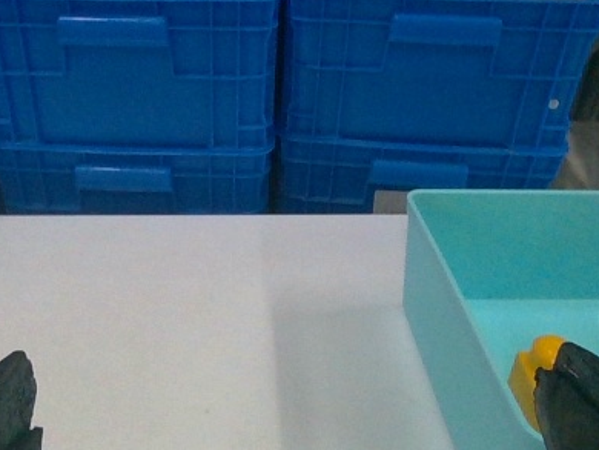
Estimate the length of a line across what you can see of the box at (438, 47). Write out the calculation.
True size ≈ 30.5 cm
Edges: (286, 40), (588, 54)
Size in pixels = √((588 - 286)² + (54 - 40)²) = 302 px
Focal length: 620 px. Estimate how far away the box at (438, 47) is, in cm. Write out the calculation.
Depth = focal length · true size / size in pixels = 620 · 30.5 / 302 = 62.6 cm
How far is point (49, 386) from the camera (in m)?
0.432
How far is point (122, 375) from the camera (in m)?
0.442
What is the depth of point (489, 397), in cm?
31.6
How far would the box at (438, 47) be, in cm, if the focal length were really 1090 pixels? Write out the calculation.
Depth = focal length · true size / size in pixels = 1090 · 30.5 / 302 = 110.1 cm
